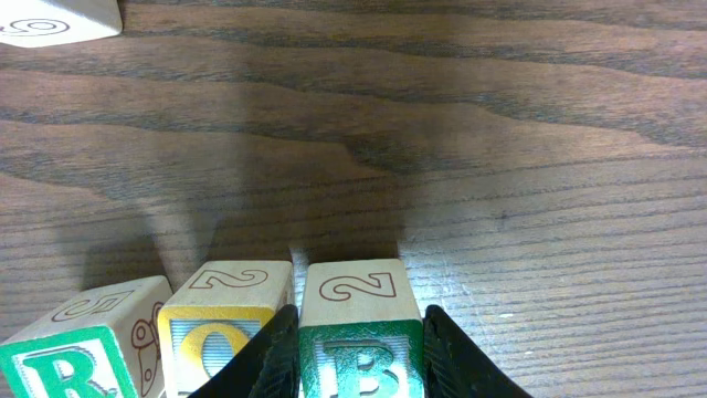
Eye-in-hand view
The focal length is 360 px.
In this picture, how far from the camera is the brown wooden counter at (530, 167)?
about 0.114 metres
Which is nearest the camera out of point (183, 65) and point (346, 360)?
point (346, 360)
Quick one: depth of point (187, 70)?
about 0.104 metres
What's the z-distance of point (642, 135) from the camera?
about 0.113 metres
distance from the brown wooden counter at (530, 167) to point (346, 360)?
about 0.081 metres
